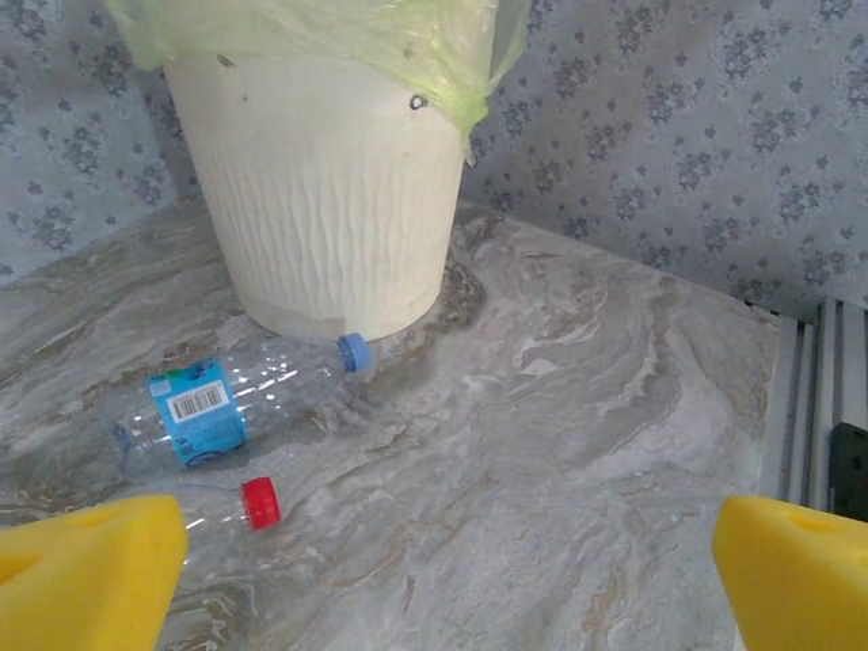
**Question:** Tell me the width of the bottle at <179, 419> in the real world.
A) 1.4 in B) 2.6 in
**Answer:** B)

**Question:** How long is the bottle at <179, 419> please?
A) 15.0 in B) 7.7 in C) 29.3 in D) 57.4 in
**Answer:** B)

